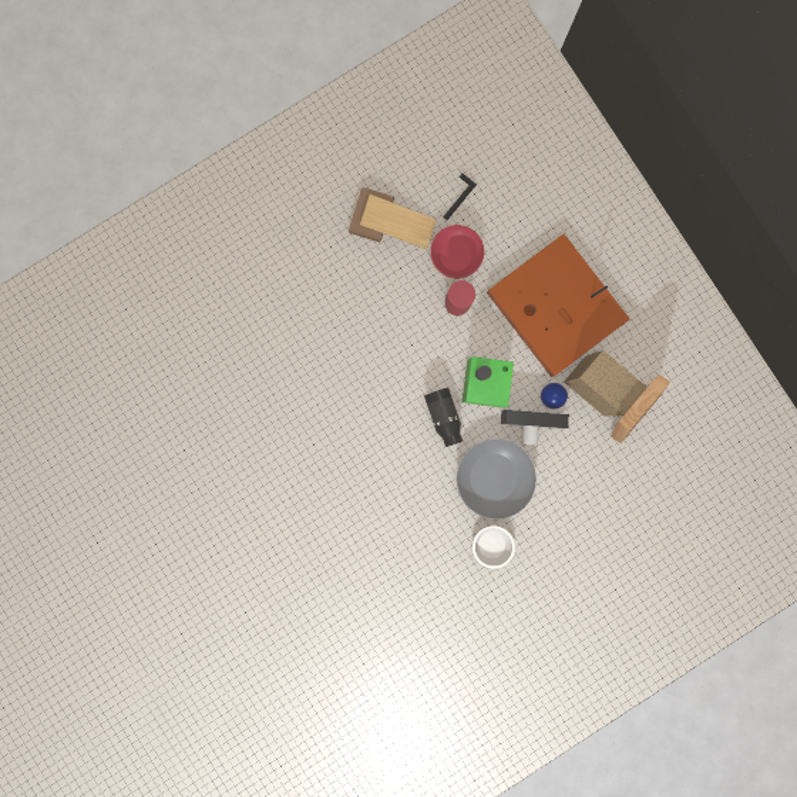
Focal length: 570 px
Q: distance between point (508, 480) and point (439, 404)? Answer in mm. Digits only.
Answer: 172
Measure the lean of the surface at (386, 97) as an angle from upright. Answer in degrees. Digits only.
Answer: 90
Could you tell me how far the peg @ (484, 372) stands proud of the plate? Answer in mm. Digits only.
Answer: 32
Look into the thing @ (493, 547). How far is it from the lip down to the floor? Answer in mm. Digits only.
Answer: 19
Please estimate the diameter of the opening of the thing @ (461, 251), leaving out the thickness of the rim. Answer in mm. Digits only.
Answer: 86
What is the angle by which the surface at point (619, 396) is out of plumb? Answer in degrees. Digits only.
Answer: 90
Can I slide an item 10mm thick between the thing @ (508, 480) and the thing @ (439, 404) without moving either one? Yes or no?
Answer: Yes
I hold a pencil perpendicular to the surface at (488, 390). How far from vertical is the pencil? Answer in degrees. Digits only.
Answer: 0
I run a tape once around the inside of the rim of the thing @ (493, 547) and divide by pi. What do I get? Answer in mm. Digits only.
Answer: 60
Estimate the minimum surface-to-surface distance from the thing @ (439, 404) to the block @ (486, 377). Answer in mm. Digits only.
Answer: 14
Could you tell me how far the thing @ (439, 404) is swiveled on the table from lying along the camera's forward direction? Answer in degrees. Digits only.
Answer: 19
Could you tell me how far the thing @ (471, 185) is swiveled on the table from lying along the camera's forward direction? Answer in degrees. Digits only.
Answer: 39
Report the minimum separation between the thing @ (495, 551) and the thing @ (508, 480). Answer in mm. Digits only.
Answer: 15
